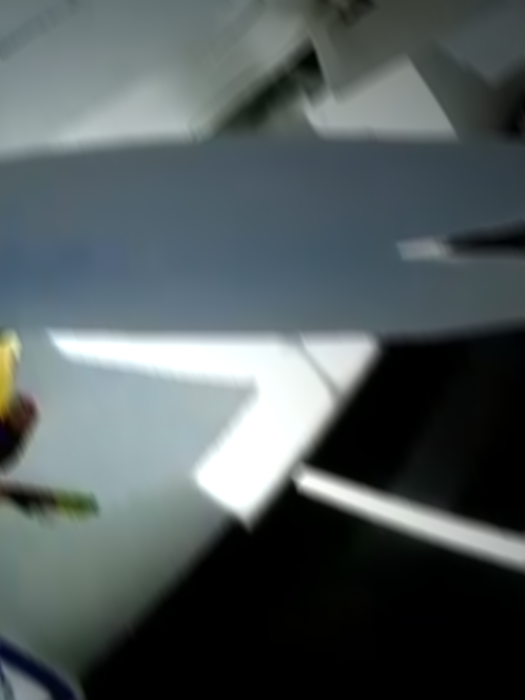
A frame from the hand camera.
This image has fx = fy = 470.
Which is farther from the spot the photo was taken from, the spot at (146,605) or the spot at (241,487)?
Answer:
spot at (241,487)
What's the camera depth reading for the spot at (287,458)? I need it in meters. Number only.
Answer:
3.07
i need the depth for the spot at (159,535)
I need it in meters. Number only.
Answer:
2.50
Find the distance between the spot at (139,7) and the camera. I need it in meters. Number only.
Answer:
0.22
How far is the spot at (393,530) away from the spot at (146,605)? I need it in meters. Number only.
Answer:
1.53
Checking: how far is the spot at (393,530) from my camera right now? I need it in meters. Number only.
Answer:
2.57
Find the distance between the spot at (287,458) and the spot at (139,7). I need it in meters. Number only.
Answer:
3.01
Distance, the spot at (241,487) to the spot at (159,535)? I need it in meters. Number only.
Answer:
0.62
